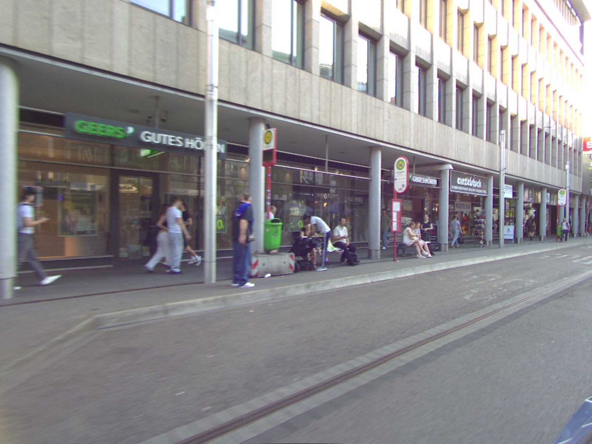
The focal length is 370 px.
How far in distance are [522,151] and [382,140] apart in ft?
46.0

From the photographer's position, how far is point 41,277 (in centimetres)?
716

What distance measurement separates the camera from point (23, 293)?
6.45 metres

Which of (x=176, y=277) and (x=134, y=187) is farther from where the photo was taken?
(x=134, y=187)

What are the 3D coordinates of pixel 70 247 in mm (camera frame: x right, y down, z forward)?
(-6335, 693, 10464)

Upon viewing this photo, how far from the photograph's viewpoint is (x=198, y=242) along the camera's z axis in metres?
15.0

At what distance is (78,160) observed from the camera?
954 cm

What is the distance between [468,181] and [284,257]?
12454 millimetres

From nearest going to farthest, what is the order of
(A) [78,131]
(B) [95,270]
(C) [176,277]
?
(A) [78,131] < (C) [176,277] < (B) [95,270]

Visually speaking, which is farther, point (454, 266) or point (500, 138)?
point (500, 138)

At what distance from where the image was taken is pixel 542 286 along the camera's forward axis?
8.59 meters

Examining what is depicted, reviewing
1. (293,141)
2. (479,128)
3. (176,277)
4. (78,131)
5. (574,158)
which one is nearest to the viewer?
(78,131)

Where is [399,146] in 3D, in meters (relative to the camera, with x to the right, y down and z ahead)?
(3.72, -2.61, 13.14)

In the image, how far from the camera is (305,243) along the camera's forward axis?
937cm

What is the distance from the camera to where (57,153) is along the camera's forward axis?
9233mm

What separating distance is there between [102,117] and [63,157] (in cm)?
317

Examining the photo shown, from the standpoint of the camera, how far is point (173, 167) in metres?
13.0

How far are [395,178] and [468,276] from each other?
402cm

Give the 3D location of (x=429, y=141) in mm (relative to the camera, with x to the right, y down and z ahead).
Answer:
(5312, -3067, 14424)

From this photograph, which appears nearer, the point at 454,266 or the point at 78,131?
the point at 78,131

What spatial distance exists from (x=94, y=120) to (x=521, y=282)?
10170 mm

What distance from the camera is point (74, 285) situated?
23.4ft

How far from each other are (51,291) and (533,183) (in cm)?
2921
